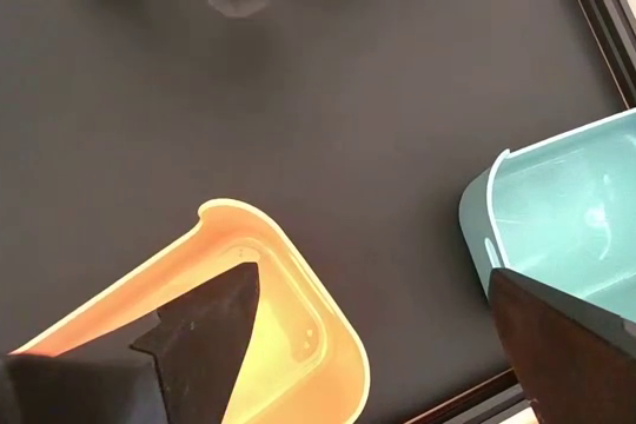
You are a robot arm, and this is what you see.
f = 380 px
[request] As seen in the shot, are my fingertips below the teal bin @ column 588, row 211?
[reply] Yes.
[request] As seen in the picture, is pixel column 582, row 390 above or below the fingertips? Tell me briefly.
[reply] Pixel column 582, row 390 appears below the fingertips in the picture.
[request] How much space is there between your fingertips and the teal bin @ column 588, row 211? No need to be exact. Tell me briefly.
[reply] Something like 0.28 m.
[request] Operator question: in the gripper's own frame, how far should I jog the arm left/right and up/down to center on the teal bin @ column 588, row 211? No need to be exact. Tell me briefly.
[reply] Move 0.19 m right and 0.05 m down.
